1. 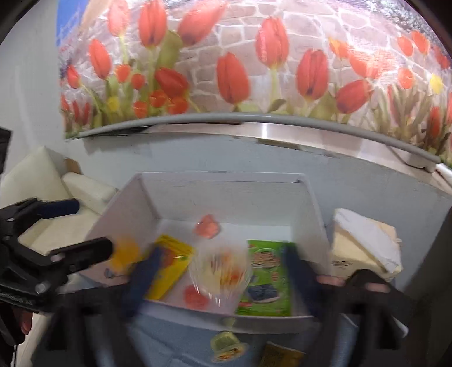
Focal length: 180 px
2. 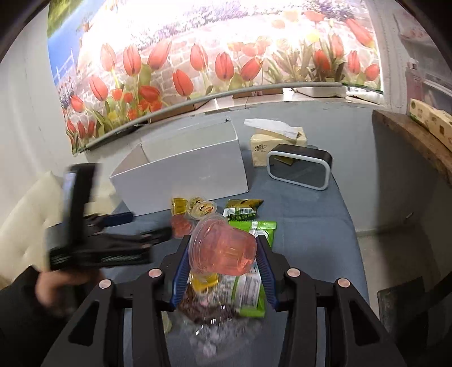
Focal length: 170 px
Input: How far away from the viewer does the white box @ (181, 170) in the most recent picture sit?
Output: 32.0cm
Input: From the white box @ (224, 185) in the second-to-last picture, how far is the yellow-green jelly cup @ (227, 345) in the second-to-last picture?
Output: 23.3cm
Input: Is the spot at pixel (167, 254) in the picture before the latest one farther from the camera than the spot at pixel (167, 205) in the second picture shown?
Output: No
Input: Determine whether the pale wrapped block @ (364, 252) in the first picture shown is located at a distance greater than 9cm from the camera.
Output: Yes
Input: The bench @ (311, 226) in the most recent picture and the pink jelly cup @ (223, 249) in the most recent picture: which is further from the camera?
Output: The bench
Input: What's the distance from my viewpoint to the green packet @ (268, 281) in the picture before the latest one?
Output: 22.3cm
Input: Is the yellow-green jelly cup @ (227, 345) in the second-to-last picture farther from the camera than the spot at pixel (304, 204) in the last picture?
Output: No
